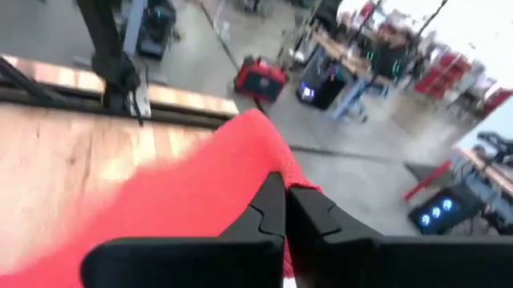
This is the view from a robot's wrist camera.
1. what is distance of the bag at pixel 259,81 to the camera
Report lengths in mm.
Its depth is about 2706 mm.
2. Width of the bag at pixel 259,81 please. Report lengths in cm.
roughly 52 cm
